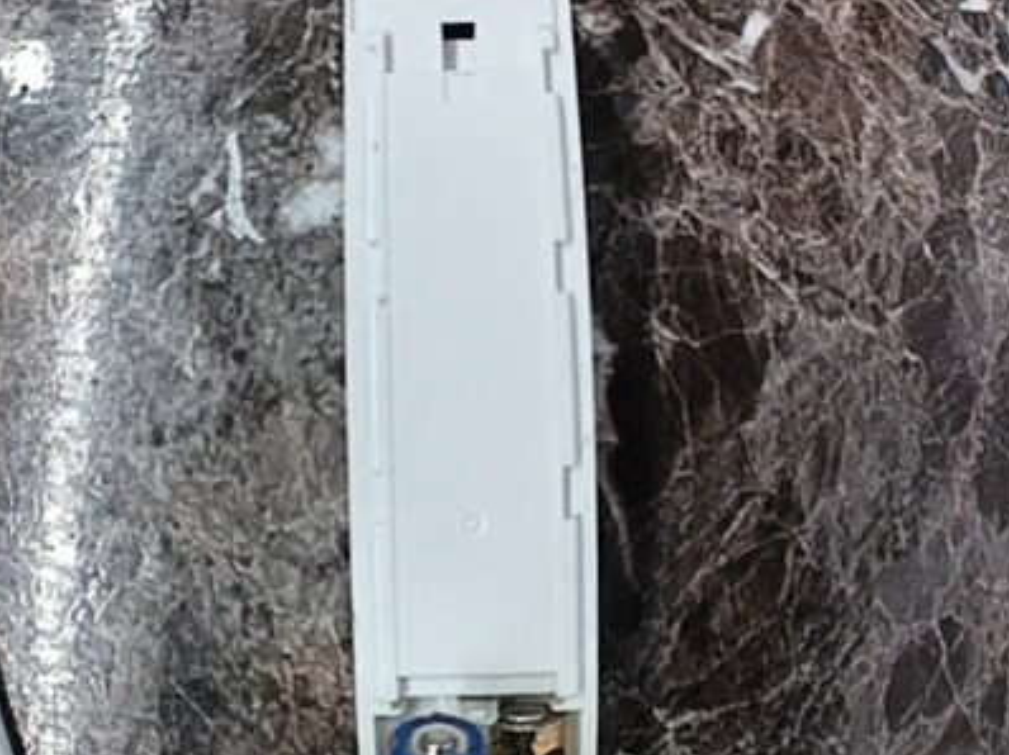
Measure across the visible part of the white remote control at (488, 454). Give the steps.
Real size ≈ 2.8 cm
Endpoints: (352, 457), (595, 452)
Size in the image = sqrt((595 - 352)^2 + (457 - 452)^2) = 243 px
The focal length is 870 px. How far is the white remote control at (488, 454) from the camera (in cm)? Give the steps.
Distance = focal length * real size / size in the image = 870 * 2.8 / 243 = 10.0 cm
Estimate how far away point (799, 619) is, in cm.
11.9
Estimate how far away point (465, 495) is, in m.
0.099
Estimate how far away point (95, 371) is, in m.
0.124
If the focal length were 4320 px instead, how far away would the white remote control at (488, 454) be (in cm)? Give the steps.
Distance = focal length * real size / size in the image = 4320 * 2.8 / 243 = 49.8 cm
